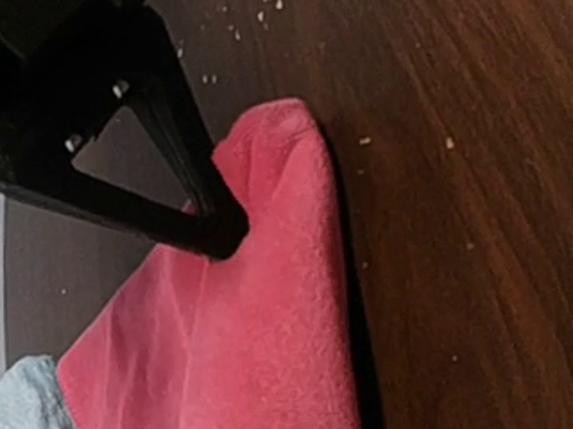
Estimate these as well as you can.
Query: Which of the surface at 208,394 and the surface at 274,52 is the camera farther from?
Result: the surface at 274,52
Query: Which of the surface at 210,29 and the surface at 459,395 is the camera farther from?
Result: the surface at 210,29
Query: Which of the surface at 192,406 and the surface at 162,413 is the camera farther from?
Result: the surface at 162,413
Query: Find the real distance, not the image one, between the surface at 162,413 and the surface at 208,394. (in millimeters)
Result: 89 mm
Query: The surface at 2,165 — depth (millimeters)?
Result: 147 mm
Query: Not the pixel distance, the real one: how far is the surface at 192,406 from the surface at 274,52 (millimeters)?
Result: 136 mm
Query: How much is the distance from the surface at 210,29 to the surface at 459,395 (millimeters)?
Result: 210 mm
